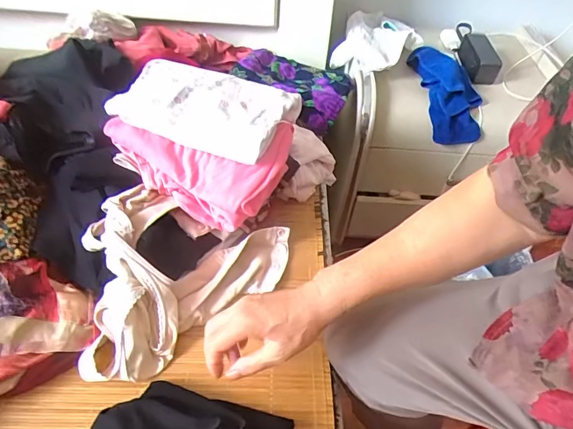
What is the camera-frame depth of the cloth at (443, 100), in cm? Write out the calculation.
Opposite edges: (428, 46), (461, 144)
Actual span parallel to the image plane ≈ 21.9 cm
Span in the image = √((461 - 428)² + (144 - 46)²) = 103 px
Focal length ≈ 410 px
Distance from the camera = focal length × actual span / span in the image = 410 × 21.9 / 103 = 87.2 cm
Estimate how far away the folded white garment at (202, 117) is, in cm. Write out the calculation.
Opposite edges: (108, 99), (269, 146)
Actual span parallel to the image plane ≈ 24.4 cm
Span in the image = √((269 - 108)² + (146 - 99)²) = 168 px
Distance from the camera = focal length × actual span / span in the image = 410 × 24.4 / 168 = 59.5 cm
